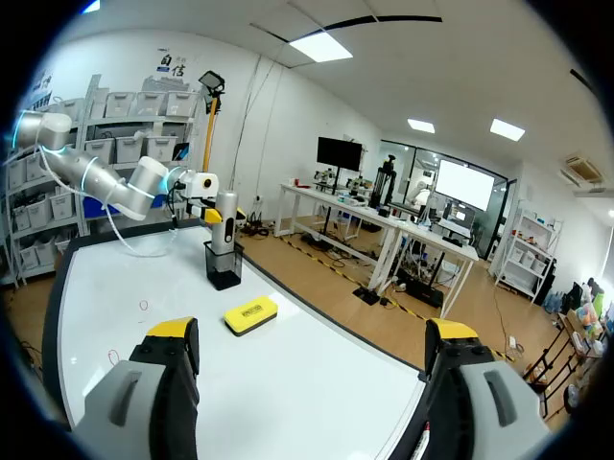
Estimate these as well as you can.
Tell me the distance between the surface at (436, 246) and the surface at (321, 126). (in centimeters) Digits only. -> 307.2
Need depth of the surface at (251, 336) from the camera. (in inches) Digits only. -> 13.0
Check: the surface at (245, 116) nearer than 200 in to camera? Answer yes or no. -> Yes
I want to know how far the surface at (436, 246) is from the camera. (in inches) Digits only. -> 56.2
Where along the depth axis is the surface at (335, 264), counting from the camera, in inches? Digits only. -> 94.9
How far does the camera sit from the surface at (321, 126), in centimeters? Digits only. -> 346.1
